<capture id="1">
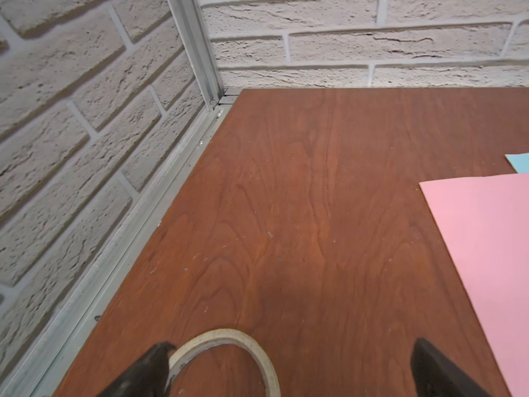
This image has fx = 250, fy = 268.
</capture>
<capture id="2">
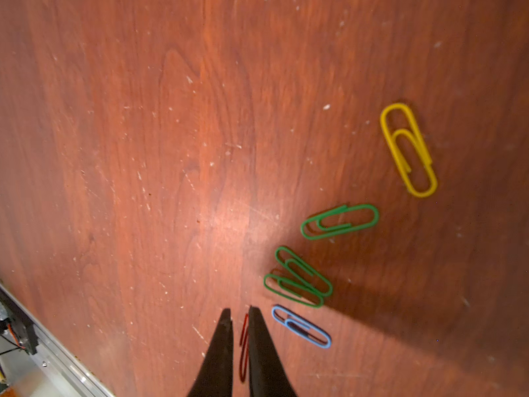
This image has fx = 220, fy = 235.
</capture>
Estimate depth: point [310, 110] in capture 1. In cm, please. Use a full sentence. The z-distance from the camera to point [310, 110] in capture 1 is 38.9 centimetres.
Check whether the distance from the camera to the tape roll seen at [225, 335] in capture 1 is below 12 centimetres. No.
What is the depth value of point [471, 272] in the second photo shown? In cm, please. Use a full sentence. In camera coordinates, point [471, 272] in the second photo shown has a depth of 7.7 centimetres.
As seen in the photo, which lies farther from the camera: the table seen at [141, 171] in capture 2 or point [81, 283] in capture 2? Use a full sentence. Looking at the table seen at [141, 171] in capture 2 and point [81, 283] in capture 2, the one further back is point [81, 283] in capture 2.
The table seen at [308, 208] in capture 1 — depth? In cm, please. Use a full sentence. The scene depth at the table seen at [308, 208] in capture 1 is 26.7 centimetres.
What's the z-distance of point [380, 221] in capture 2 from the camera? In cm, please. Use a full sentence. Measured from the camera, point [380, 221] in capture 2 is 8.3 centimetres away.
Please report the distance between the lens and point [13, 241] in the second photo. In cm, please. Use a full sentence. Measured from the camera, point [13, 241] in the second photo is 26.0 centimetres away.
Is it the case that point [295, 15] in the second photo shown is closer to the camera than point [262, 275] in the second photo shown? Yes.
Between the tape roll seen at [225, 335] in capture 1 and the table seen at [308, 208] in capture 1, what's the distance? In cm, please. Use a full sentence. The distance from the tape roll seen at [225, 335] in capture 1 to the table seen at [308, 208] in capture 1 is 13.7 centimetres.
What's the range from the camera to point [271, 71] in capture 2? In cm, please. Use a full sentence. Along the camera's viewing axis, point [271, 71] in capture 2 is 8.2 centimetres out.
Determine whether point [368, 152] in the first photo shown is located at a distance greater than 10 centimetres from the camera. Yes.
